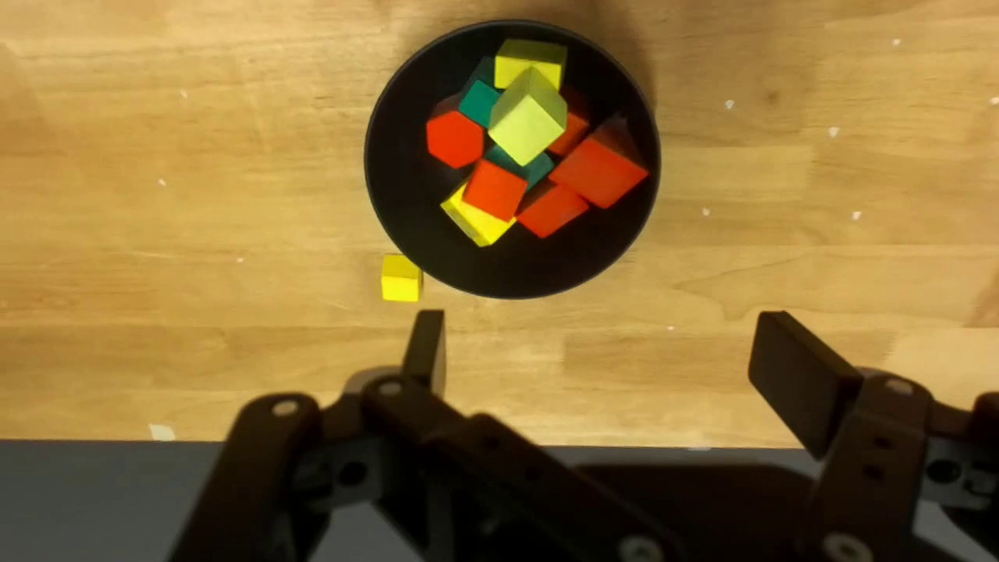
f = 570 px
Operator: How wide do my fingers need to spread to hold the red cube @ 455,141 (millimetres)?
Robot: 35
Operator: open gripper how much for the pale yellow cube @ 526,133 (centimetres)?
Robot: 4.4
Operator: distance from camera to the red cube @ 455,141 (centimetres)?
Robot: 35.6
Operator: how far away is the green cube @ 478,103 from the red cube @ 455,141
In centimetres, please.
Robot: 3.1
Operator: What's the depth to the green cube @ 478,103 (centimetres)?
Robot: 33.6
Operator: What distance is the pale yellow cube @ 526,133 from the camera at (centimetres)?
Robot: 31.0
